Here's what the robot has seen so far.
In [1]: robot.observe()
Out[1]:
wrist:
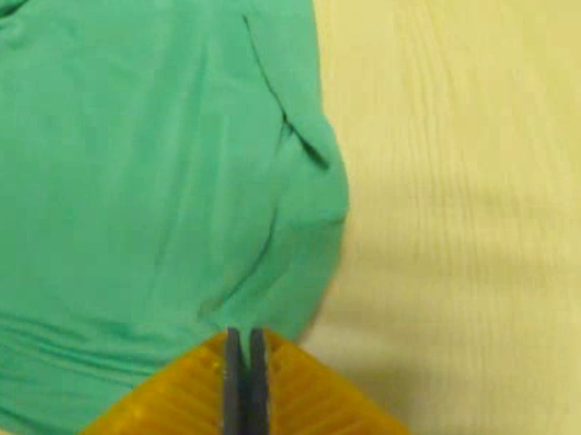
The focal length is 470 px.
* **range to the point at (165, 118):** 22.4 centimeters.
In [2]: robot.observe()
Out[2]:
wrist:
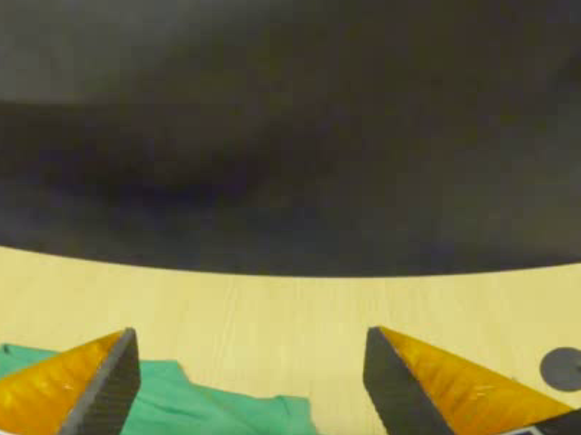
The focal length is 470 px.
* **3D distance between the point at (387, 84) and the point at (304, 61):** 6.2 centimeters.
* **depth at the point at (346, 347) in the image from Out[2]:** 34.9 centimeters.
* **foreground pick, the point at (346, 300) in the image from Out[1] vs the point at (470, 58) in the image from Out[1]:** The point at (346, 300) in the image from Out[1].
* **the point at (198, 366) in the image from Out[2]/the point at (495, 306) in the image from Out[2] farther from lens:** The point at (495, 306) in the image from Out[2].
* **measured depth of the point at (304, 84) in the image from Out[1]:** 23.2 centimeters.
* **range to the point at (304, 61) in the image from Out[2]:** 30.2 centimeters.
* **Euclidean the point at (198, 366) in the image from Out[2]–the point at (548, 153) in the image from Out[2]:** 33.4 centimeters.
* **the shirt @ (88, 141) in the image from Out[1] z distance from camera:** 21.6 centimeters.
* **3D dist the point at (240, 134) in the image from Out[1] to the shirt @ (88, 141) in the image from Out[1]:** 7.8 centimeters.
